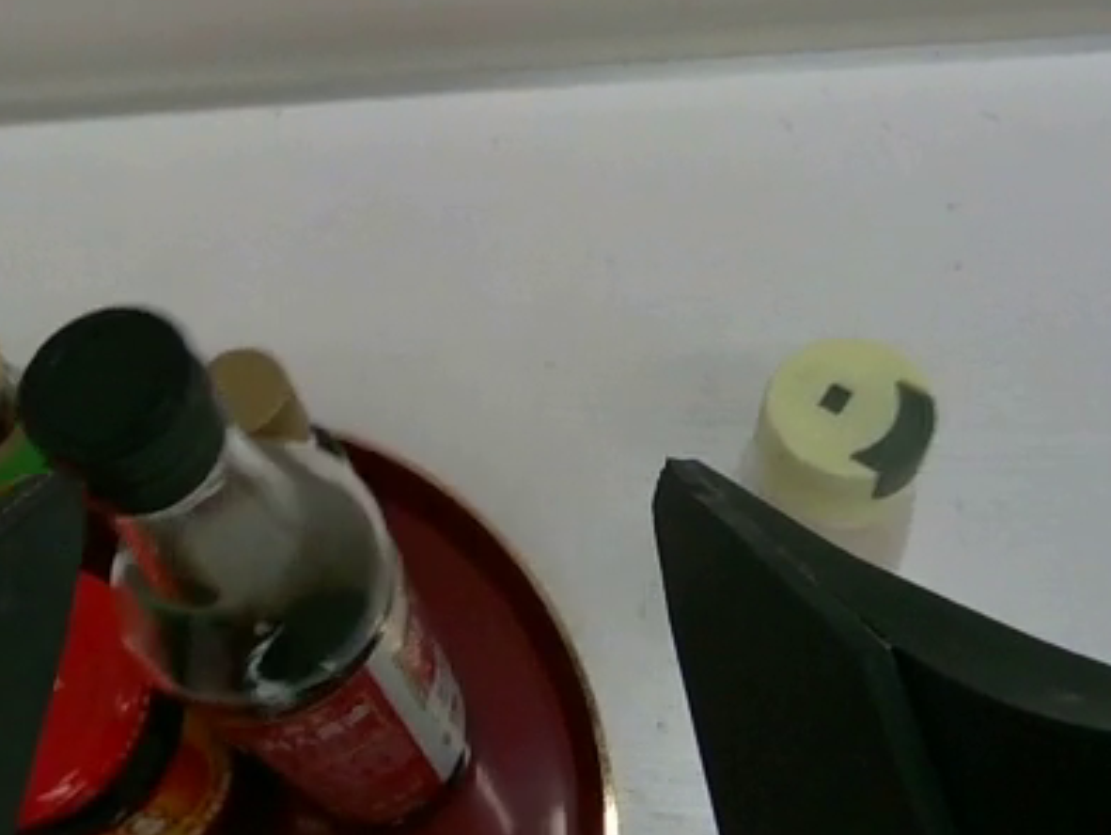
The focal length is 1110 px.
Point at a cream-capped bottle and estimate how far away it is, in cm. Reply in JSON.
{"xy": [844, 424], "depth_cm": 31.4}
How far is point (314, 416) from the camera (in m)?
0.47
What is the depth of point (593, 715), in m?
0.36
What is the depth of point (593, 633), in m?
0.40
